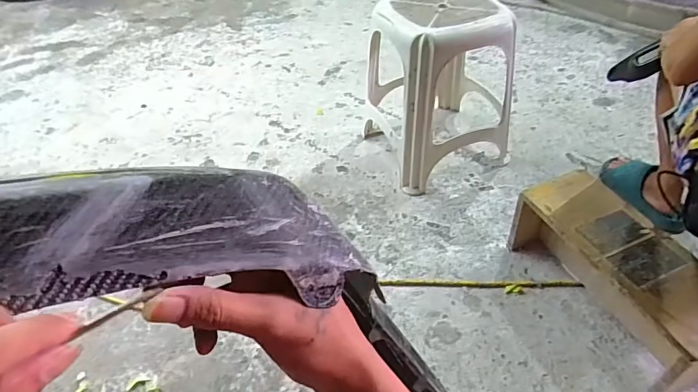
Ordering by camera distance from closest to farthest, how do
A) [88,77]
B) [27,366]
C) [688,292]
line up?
[27,366] < [688,292] < [88,77]

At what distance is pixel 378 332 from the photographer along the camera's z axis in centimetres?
58.8

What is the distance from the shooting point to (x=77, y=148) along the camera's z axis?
1547 mm

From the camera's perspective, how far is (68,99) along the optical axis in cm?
181.3

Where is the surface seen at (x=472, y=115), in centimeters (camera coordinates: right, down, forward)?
(43.7, -28.4, 157.8)

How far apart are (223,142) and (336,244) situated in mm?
1336

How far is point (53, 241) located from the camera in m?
0.225

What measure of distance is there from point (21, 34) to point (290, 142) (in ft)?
5.892

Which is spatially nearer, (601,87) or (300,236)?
(300,236)

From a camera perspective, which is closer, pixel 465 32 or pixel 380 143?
pixel 465 32

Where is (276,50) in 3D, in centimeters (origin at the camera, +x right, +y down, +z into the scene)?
(-32.5, -66.0, 204.9)

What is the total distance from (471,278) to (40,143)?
149.1cm

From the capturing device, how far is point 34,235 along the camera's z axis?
0.223 meters

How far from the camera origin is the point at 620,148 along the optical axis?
4.566 feet

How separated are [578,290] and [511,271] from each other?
0.490 feet

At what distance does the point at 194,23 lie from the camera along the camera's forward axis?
7.754 ft

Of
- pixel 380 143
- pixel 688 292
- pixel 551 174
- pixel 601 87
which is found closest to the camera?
pixel 688 292

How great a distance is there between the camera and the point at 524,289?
3.402 feet

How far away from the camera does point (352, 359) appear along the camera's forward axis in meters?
0.279

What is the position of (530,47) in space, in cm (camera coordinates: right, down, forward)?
(79.9, -65.6, 195.7)

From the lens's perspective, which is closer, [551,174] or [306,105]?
[551,174]

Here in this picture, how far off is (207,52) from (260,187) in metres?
1.991

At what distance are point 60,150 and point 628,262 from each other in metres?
1.672
